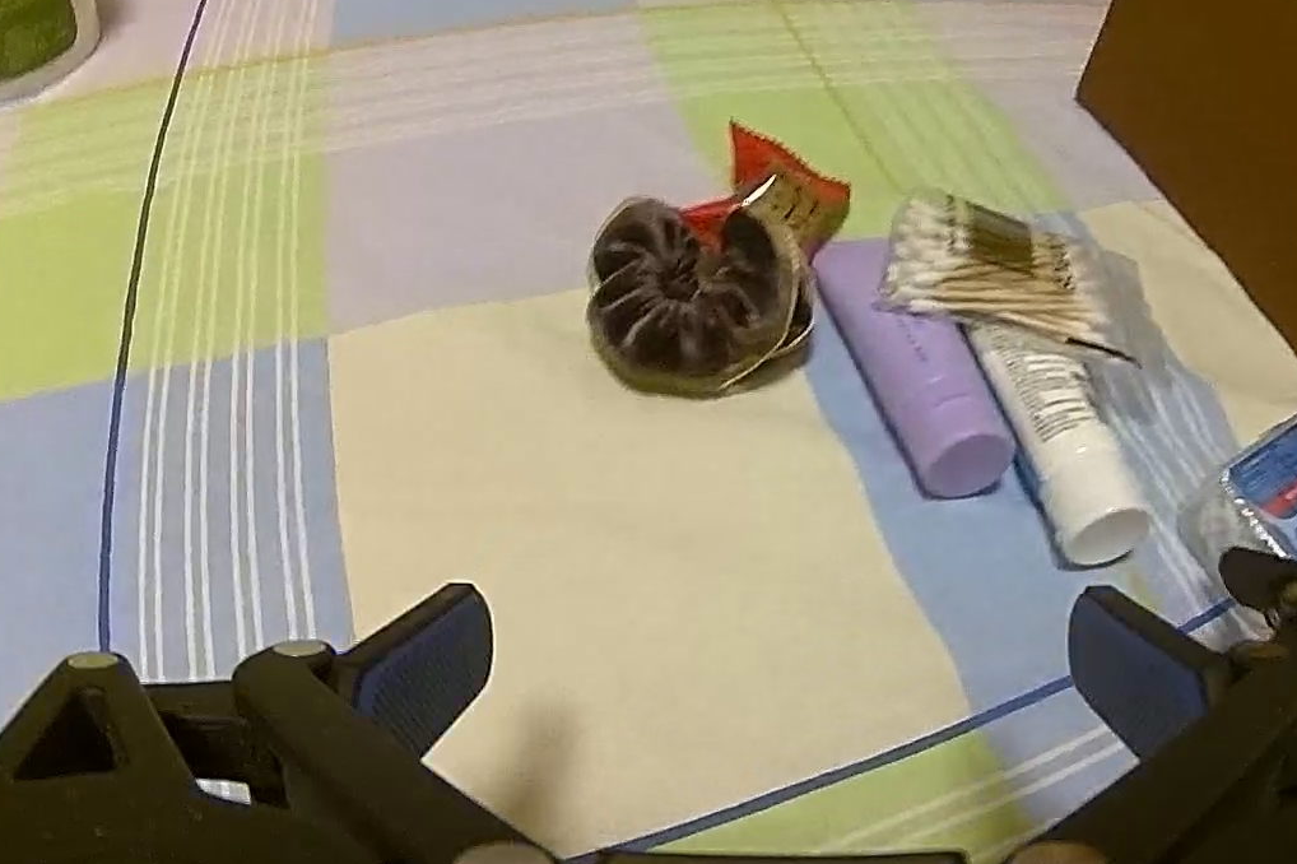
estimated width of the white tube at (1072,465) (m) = 0.027
